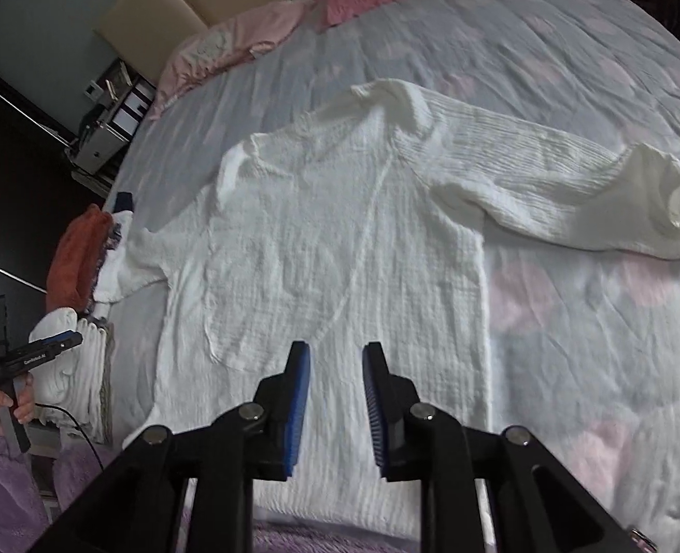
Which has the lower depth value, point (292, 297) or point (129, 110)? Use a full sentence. Of point (292, 297) and point (129, 110), the lower depth value goes to point (292, 297).
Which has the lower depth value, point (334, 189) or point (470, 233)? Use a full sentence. Of point (334, 189) and point (470, 233), the lower depth value goes to point (470, 233).
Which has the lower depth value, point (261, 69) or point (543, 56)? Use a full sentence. Of point (261, 69) and point (543, 56), the lower depth value goes to point (543, 56).
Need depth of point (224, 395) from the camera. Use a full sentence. Seen from the camera, point (224, 395) lies at a depth of 379 mm.
